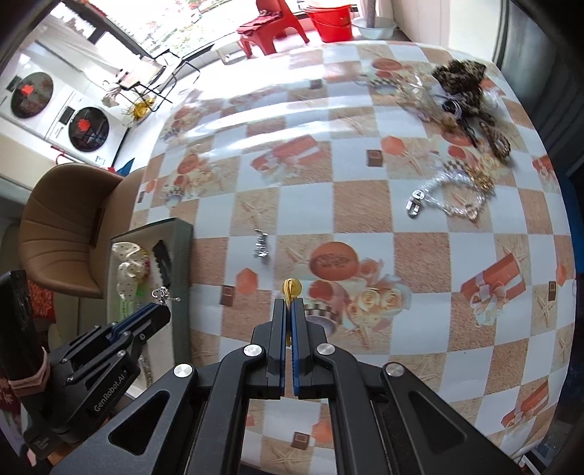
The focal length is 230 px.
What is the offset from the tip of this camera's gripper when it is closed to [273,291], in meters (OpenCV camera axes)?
(-0.016, 0.011, 0.121)

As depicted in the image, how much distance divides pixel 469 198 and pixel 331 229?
17.6cm

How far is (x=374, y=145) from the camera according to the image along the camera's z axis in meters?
0.245

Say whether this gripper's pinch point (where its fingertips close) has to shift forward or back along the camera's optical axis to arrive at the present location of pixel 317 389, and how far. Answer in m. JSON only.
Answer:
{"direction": "back", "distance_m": 0.063}

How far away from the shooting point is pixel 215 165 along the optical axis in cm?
32.6

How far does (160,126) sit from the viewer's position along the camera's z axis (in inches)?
58.31

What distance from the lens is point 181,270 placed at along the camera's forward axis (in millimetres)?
280

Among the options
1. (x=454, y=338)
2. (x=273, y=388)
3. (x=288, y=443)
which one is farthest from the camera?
(x=288, y=443)

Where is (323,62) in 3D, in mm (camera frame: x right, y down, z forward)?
(67, -337, 298)

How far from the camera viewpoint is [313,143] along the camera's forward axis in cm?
27.4

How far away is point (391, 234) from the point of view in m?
0.220

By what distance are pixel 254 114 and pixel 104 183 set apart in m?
0.747

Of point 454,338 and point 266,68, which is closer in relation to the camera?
point 454,338

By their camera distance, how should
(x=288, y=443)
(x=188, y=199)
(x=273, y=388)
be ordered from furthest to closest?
(x=188, y=199) → (x=288, y=443) → (x=273, y=388)

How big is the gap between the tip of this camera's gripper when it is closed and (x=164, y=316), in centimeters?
12.1

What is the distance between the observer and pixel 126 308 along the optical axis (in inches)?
12.86

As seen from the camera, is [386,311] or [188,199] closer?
[386,311]

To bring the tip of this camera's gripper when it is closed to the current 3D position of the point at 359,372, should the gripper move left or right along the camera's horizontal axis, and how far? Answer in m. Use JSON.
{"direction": "right", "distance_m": 0.024}

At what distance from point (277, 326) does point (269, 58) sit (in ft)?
1.645

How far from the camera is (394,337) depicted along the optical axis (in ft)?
0.645

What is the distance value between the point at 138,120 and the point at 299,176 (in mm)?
2448

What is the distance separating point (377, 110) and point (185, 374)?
0.347 meters

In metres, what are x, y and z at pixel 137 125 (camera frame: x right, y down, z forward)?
(-1.563, -1.303, 1.709)

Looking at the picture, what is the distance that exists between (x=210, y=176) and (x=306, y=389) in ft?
1.083

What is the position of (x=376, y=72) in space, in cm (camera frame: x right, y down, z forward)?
(14.8, -28.9, 26.1)

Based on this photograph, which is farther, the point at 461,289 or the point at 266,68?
the point at 266,68

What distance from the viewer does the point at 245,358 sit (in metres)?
0.074
